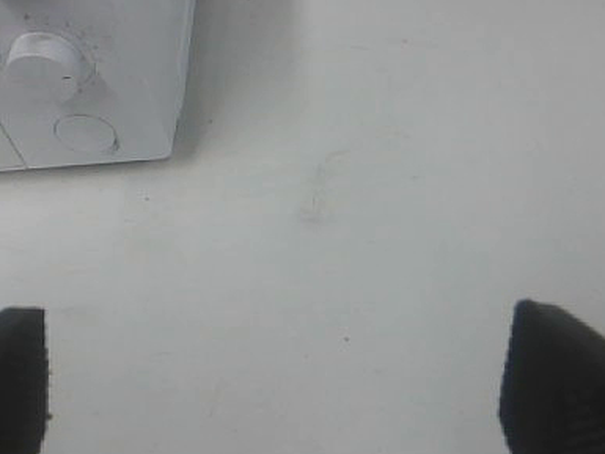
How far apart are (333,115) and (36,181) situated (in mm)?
198

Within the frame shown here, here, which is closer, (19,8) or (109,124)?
(19,8)

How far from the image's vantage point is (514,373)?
12.0 cm

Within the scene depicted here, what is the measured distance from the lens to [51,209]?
48.9 centimetres

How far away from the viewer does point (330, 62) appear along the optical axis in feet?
1.764

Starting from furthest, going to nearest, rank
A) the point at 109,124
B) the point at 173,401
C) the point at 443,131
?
the point at 443,131, the point at 109,124, the point at 173,401

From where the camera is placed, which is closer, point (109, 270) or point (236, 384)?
point (236, 384)

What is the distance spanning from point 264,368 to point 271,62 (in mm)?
227

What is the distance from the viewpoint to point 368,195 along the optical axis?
47.3 cm

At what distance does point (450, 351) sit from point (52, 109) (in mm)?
256

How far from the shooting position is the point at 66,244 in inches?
18.65

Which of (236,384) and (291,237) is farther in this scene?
(291,237)

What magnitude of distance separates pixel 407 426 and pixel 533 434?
291mm

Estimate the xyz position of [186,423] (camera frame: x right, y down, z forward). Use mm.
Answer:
(-59, 99, 407)

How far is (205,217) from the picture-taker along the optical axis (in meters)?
0.475

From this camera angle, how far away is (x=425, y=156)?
1.592 feet

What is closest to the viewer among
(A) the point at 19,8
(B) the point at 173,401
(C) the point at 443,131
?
(A) the point at 19,8

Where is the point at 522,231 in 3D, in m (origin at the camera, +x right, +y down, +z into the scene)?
(0.124, 0.002, 0.450)

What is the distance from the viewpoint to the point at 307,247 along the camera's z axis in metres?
0.457

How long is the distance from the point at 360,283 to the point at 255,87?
0.169 meters

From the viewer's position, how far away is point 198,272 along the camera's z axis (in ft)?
1.490

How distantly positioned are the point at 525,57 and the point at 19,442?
477 millimetres

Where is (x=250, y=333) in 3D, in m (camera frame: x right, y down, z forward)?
(-0.028, 0.057, 0.430)
